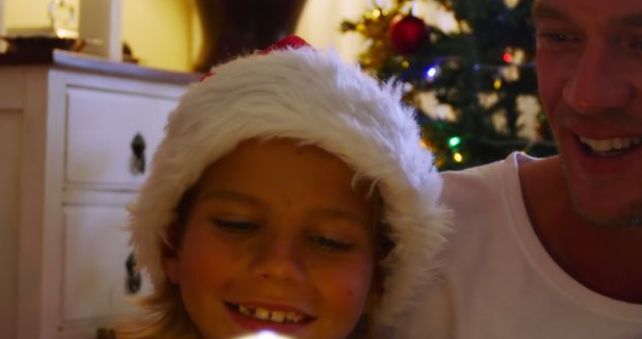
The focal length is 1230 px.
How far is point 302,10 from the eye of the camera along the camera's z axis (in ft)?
11.2

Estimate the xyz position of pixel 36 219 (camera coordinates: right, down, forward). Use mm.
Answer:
(-585, 104, 2512)

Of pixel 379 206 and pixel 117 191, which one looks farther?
pixel 117 191

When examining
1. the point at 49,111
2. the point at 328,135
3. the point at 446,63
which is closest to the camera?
the point at 328,135

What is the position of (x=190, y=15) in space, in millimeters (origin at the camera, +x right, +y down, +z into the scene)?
(-420, -499, 3961)

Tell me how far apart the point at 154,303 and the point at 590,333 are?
1.59 feet

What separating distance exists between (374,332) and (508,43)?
5.58 ft

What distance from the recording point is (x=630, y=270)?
1413 millimetres

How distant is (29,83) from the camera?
2.53m

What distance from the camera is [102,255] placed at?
2.67 metres

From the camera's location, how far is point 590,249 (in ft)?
4.69

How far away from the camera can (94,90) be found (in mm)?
2643

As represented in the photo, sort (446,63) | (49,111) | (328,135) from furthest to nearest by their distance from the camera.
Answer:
(446,63), (49,111), (328,135)

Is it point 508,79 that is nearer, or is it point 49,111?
point 49,111

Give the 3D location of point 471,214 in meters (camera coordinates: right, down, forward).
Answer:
(0.18, 0.05, 1.47)

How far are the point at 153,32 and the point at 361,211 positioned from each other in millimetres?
2627

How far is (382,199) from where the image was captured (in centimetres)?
130

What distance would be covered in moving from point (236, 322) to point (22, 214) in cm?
147

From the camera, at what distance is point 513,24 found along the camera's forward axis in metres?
2.90

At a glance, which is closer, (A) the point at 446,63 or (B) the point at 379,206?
(B) the point at 379,206

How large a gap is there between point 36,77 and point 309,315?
1504mm

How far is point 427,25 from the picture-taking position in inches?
117

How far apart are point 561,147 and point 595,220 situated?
94 millimetres
